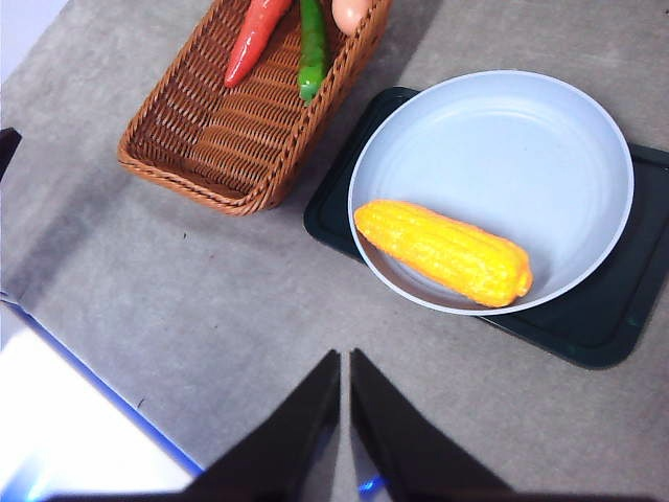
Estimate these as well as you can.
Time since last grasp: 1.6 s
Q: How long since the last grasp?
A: 1.6 s
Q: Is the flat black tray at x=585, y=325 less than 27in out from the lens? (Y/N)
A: Y
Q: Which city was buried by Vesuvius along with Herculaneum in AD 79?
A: Pompeii was buried by the eruption of Vesuvius in AD 79.
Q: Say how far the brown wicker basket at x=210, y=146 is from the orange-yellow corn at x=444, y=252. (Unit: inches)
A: Roughly 11.2in
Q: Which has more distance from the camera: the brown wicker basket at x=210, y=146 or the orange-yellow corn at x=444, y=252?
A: The brown wicker basket
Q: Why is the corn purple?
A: It isn't; the corn is yellow.
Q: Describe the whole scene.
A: A yellow ear of corn lies on a pale plate, which sits on a black tray on a grey surface. Beside it, a brown wicker basket holds a red pepper, a green pepper and a rounded pinkish-tan item. Dark gripper fingers show at the bottom edge.
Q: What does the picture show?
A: It shows an ear of corn on a plate next to a wicker basket of peppers, seen from above.
